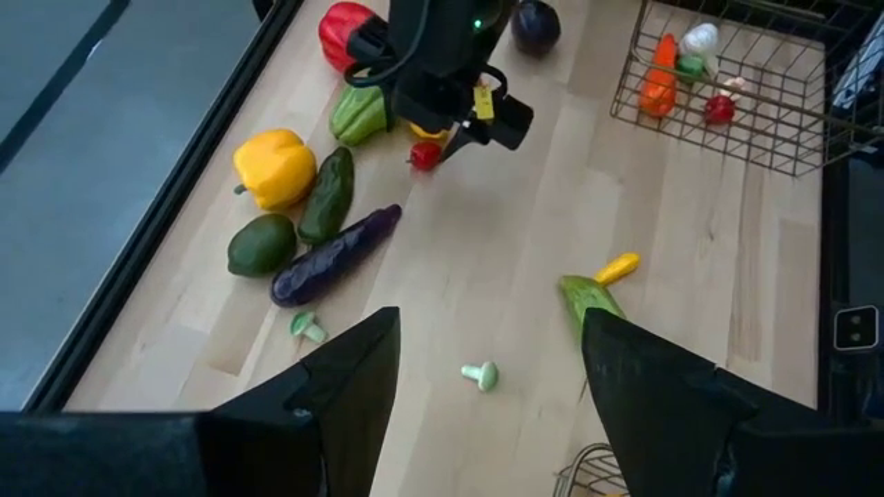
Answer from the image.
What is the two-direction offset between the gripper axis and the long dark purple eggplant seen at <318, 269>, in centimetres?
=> Move the gripper 13.9 cm left and 11.3 cm down.
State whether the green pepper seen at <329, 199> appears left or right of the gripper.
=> Confirmed: left.
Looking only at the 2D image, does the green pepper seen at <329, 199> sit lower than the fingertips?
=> No.
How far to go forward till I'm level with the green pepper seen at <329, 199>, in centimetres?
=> Around 37.6 cm forward.
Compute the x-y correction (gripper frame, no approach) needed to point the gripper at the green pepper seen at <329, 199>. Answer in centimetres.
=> In the gripper's frame, pointing the fingers straight at the green pepper seen at <329, 199> calls for a shift of 13.8 cm left and 5.5 cm down.
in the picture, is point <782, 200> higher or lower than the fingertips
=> Point <782, 200> is higher in the picture.
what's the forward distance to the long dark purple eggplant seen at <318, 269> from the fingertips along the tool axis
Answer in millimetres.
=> 317 mm ahead.
